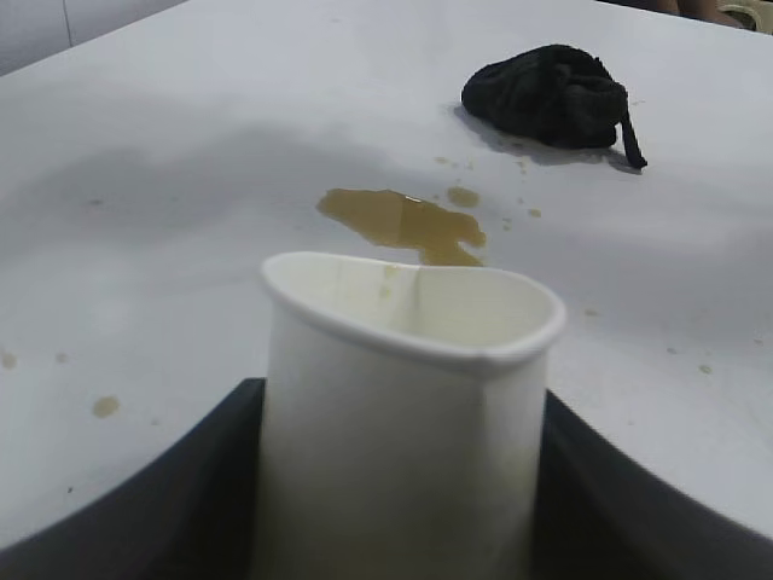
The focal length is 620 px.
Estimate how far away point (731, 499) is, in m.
0.187
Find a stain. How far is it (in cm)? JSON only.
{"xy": [393, 220], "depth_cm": 28.7}
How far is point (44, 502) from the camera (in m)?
0.162
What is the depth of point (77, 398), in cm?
18.9
